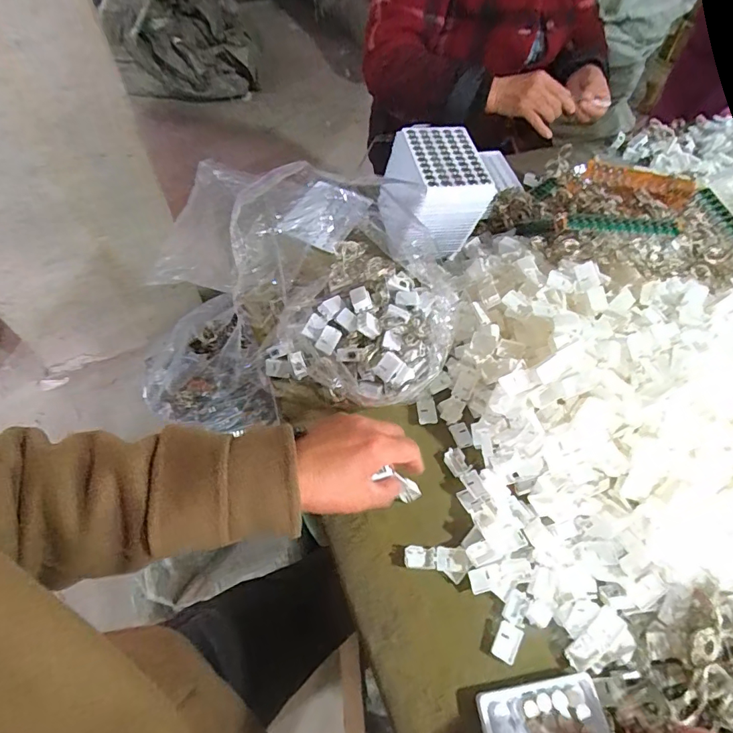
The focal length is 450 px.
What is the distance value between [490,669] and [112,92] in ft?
3.175

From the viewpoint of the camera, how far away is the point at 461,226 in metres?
0.558

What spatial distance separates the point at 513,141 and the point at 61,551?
3.408 ft

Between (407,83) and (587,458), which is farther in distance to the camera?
(407,83)

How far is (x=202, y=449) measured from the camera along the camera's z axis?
329 mm

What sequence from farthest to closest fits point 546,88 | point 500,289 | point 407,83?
point 407,83 → point 546,88 → point 500,289

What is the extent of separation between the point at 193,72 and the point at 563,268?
1.578 metres

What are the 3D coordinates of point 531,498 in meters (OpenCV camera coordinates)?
(0.154, 0.123, 0.420)

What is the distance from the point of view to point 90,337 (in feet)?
3.733

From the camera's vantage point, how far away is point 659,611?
0.383 meters

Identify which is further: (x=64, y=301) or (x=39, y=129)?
(x=64, y=301)

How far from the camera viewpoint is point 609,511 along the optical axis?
1.283 feet

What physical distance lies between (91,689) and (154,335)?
1.108 m

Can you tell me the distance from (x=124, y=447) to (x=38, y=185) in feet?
2.379

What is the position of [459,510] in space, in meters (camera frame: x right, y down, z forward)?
(0.091, 0.141, 0.440)

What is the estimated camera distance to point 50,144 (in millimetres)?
755

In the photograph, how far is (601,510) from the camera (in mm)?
393

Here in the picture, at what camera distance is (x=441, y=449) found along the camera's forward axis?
477 mm

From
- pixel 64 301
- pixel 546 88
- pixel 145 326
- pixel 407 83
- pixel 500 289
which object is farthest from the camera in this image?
pixel 145 326

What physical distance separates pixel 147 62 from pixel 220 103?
0.291 meters

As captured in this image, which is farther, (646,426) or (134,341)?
(134,341)

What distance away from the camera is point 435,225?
547mm

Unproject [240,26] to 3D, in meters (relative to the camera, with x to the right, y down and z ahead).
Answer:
(-0.477, -1.284, 1.699)
